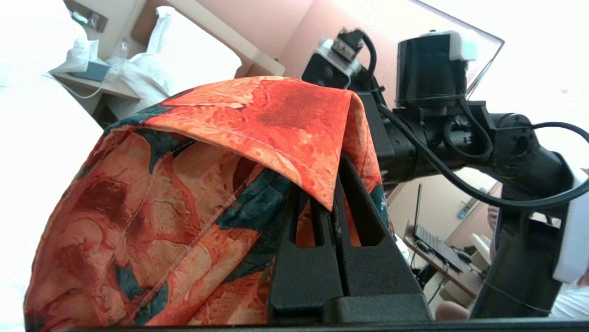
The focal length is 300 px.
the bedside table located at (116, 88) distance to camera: 1.483 metres
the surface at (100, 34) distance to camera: 1.554 metres
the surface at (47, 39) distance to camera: 0.822 metres
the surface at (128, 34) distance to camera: 1.641 metres
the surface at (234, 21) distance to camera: 2.003 metres
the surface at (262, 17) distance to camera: 2.119 metres
